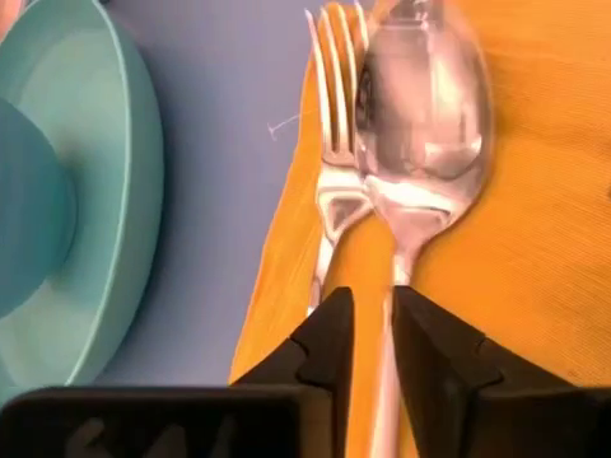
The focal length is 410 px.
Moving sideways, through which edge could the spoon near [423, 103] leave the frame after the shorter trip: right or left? right
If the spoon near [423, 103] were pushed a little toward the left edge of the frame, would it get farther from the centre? no
